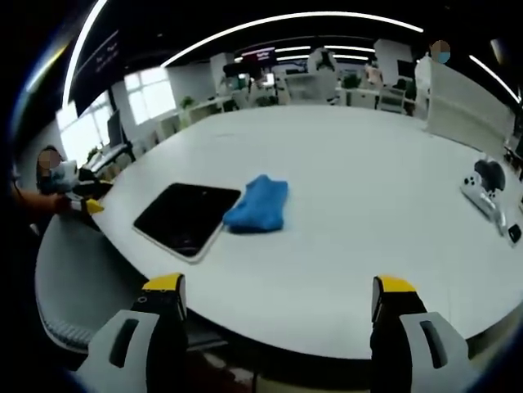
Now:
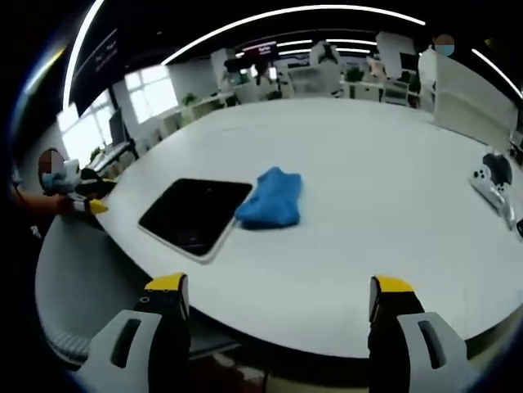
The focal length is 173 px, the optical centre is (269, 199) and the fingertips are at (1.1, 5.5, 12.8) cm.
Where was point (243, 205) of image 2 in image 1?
[231, 211]
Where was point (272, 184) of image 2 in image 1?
[260, 191]
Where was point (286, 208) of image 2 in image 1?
[271, 214]
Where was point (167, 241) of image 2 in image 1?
[160, 243]
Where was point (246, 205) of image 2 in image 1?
[234, 210]
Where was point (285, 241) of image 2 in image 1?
[271, 246]
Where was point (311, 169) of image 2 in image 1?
[300, 176]
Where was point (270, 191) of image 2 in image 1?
[257, 197]
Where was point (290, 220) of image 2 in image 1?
[274, 225]
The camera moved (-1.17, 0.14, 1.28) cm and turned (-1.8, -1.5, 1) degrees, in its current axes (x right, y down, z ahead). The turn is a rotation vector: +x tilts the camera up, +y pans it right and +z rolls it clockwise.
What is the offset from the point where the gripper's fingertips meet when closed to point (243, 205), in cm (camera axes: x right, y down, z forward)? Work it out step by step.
Same point in image 1: (231, 211)
Lens distortion: small
Without the rotation = (231, 211) rotated by (1.8, 1.5, -1) degrees = (236, 206)
Shift in x = 236 − 243 = -7 px, too small to triangulate
Estimated depth ≈ 24.5 cm
Right of the camera = (x − centre x) × depth ÷ focal length = (243 − 269) × 24.5 ÷ 173 = -3.7 cm
Down from the camera = (y − centre y) × depth ÷ focal length = (205 − 199) × 24.5 ÷ 173 = 0.8 cm
From the fingertips = (right, down, depth) − fingertips = (-3.7, 0.8, 24.5) − (1.1, 5.5, 12.8) = (-4.8, -4.7, 11.7) cm
Would closing now pinch that exact spot? no
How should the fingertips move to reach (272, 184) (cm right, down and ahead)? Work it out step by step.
Same point in image 1: (260, 191)
Lens distortion: small
Without the rotation = (260, 191) rotated by (1.8, 1.5, -1) degrees = (264, 186)
Shift in x = 264 − 272 = -8 px, too small to triangulate
Estimated depth ≈ 26.3 cm
Right of the camera = (x − centre x) × depth ÷ focal length = (272 − 269) × 26.3 ÷ 173 = 0.5 cm
Down from the camera = (y − centre y) × depth ÷ focal length = (184 − 199) × 26.3 ÷ 173 = -2.3 cm
From the fingertips = (right, down, depth) − fingertips = (0.5, -2.3, 26.3) − (1.1, 5.5, 12.8) = (-0.6, -7.8, 13.5) cm
Would closing now pinch that exact spot? no
